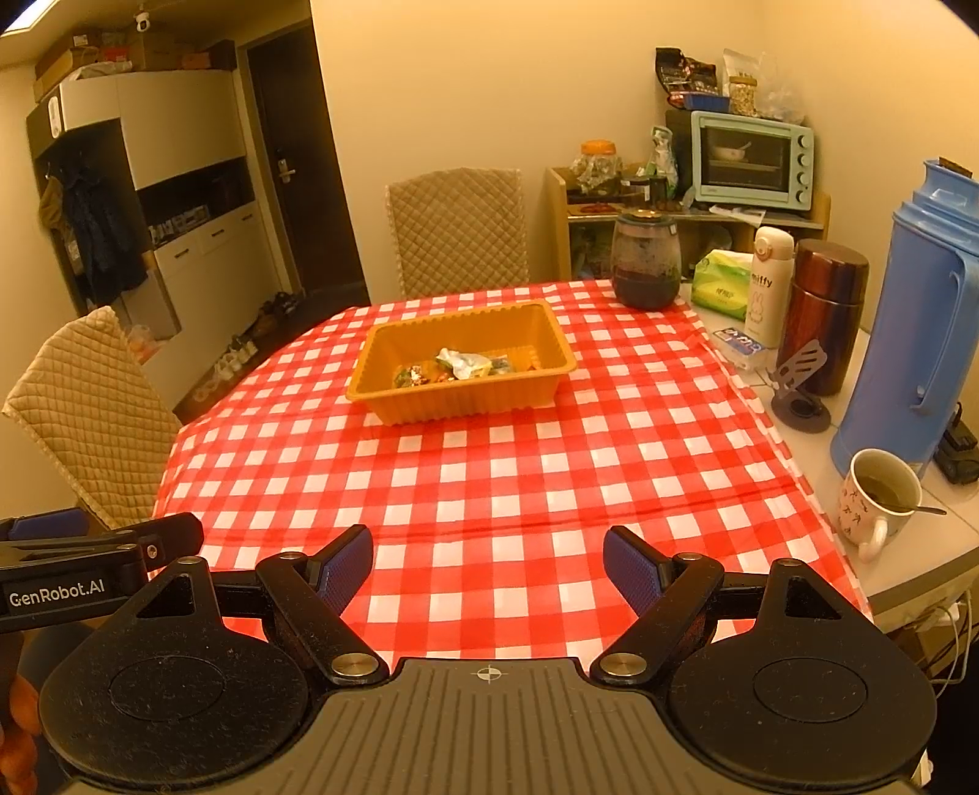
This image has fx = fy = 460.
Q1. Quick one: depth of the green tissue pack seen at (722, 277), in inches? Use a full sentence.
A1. The range from the camera to the green tissue pack seen at (722, 277) is 28.0 in.

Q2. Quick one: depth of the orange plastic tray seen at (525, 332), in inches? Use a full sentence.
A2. The range from the camera to the orange plastic tray seen at (525, 332) is 27.2 in.

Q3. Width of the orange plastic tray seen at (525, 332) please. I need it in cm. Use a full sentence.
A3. Width-wise, the orange plastic tray seen at (525, 332) comes in at 27.6 cm.

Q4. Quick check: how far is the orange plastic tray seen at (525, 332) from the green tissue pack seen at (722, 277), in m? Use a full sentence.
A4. The real-world distance between the orange plastic tray seen at (525, 332) and the green tissue pack seen at (722, 277) is approximately 0.381 m.

